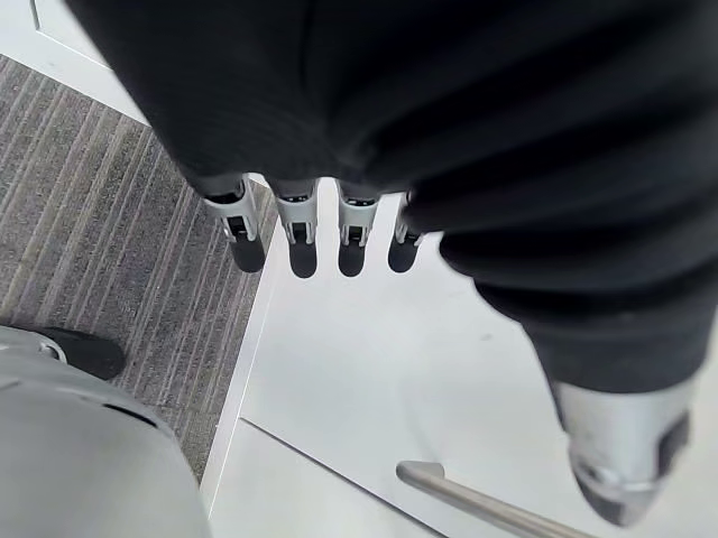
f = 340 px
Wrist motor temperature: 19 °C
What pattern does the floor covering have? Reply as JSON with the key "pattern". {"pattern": "striped"}
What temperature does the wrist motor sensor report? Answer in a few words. 19 °C
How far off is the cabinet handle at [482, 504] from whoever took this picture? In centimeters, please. 15.4 cm.
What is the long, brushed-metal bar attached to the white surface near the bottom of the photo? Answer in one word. Handle
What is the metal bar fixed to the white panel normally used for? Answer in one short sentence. It is gripped to pull a drawer or door open.
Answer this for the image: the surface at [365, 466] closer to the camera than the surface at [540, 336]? No.
